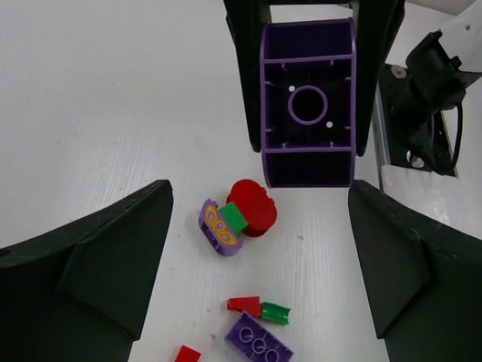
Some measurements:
would 200 millimeters of forward travel leave the gripper short of the green brick at (230, 213)
[a] Yes
[b] No
b

Where along the depth axis is the purple block at (223, 239), counting from the camera?
[a] 371 millimeters
[b] 253 millimeters
a

left shift needed to align gripper with the purple block at (223, 239)?
[a] No
[b] Yes
b

If you want to line up with the green brick at (230, 213), is it a left or a right move?
[a] left
[b] right
a

